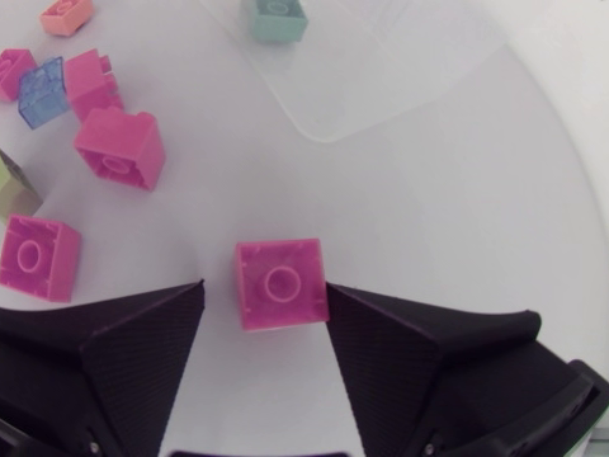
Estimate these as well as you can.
1. Is the red brick at pixel (281, 282) less than 16 cm from the camera?
Yes.
2. Is the point at (480, 156) less than 8.7 cm from the camera?
No.
3. Is the point at (261, 86) less than 30 cm from the camera?
Yes.
4. Is the point at (414, 72) less than 40 cm from the camera?
Yes.
5. Is the point at (217, 357) less than 5 cm from the camera?
No.
6. Is the point at (412, 244) less than 7 cm from the camera?
No.
